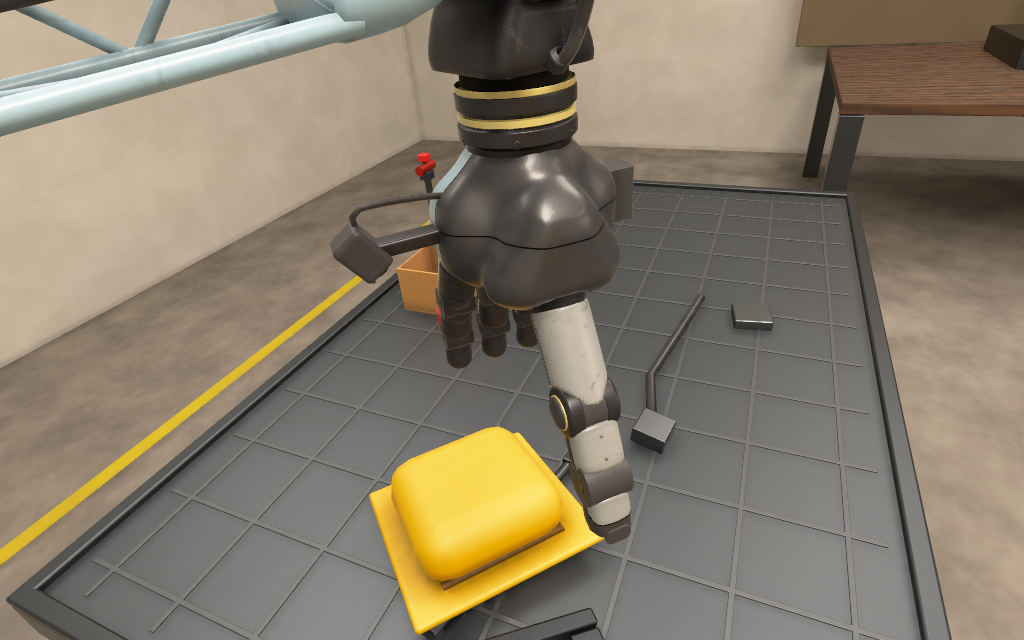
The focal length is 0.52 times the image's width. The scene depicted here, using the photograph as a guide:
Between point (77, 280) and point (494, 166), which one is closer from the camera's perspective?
point (494, 166)

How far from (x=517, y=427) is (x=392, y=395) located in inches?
11.06

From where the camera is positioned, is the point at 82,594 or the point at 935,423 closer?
the point at 82,594

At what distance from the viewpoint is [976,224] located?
327.9cm

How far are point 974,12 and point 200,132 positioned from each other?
198.92 inches

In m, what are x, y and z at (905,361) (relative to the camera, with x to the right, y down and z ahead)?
(1.642, 0.173, 2.301)

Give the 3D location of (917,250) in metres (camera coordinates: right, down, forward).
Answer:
(2.261, -0.388, 3.075)

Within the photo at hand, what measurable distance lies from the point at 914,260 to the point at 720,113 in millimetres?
2256

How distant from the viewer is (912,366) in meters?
2.27

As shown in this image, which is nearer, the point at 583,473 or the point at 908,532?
the point at 583,473

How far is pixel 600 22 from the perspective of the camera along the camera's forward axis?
15.345 ft

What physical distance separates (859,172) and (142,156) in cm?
489.2

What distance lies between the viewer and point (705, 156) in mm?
4734

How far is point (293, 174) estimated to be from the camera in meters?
4.40

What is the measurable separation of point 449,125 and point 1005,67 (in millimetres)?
4386

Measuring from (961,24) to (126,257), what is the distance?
214.82 inches

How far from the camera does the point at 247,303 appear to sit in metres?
3.19

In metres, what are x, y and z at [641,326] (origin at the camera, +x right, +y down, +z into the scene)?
(0.298, 0.015, 1.269)

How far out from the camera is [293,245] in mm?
3842

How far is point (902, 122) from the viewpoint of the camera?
13.833 feet

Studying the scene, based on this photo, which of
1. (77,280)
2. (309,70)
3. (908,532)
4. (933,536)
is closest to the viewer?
(908,532)

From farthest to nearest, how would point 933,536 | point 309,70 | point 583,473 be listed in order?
1. point 309,70
2. point 933,536
3. point 583,473

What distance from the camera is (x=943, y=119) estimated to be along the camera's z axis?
13.479 feet
